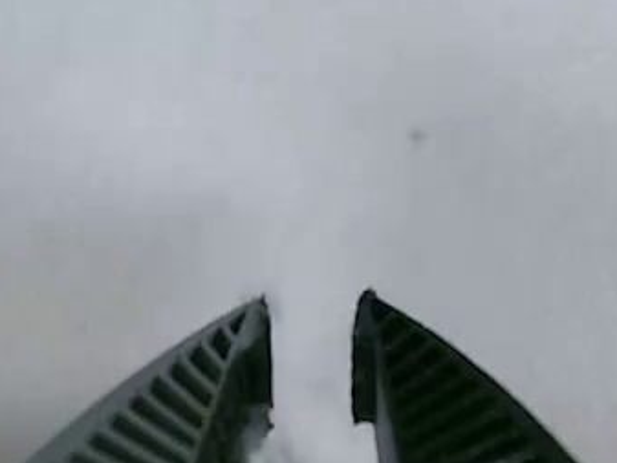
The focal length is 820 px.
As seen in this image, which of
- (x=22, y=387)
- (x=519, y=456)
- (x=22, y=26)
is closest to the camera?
(x=519, y=456)

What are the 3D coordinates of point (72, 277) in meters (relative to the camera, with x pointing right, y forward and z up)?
(-0.049, 0.173, -0.009)

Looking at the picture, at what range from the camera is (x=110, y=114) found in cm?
18.7

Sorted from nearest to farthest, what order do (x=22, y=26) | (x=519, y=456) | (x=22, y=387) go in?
1. (x=519, y=456)
2. (x=22, y=387)
3. (x=22, y=26)

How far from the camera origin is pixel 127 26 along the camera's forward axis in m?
0.195

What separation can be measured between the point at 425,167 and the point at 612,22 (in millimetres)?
72

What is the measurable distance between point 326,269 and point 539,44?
0.282 feet

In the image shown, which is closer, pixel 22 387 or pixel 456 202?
pixel 22 387

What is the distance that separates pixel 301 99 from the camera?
0.644ft

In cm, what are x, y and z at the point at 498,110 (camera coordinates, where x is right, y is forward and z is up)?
(4.8, 20.4, 3.0)

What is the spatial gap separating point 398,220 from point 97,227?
0.219ft

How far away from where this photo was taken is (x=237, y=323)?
0.130 m

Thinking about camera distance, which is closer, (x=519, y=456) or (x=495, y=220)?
(x=519, y=456)

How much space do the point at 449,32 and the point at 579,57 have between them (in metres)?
0.035

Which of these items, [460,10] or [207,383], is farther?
[460,10]

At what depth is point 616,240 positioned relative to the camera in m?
0.197

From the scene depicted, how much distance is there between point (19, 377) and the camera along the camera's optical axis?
0.165 metres

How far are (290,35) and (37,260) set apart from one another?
0.264ft

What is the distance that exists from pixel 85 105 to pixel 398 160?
0.074 metres

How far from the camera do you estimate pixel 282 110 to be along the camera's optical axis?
195 mm

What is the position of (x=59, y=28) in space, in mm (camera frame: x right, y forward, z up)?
(-59, 192, 48)

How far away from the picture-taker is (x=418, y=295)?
0.185 m

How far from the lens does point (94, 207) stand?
0.587 ft
